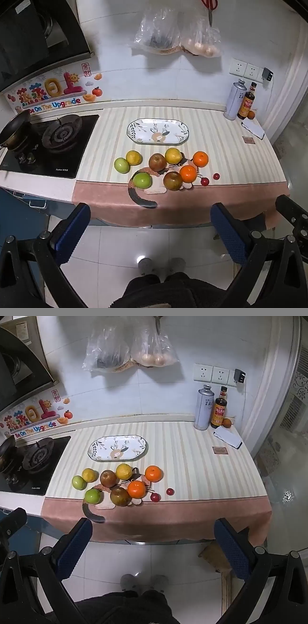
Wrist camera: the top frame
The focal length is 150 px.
[request] How long is the empty oval floral plate at (158, 131), measured along its longest visible side, in cm? Answer in a sentence.
[reply] The longest visible dimension of the empty oval floral plate at (158, 131) is 28.6 centimetres.
[request] What's the straight distance from the gas hob at (54, 140) over to the empty oval floral plate at (158, 131), in cm? Answer in a sentence.
[reply] From the gas hob at (54, 140) to the empty oval floral plate at (158, 131) it is 54.2 centimetres.
[request] distance from camera to the gas hob at (54, 140), in cm? Answer in a sentence.
[reply] Looking through the camera, the gas hob at (54, 140) is about 63.8 centimetres away.
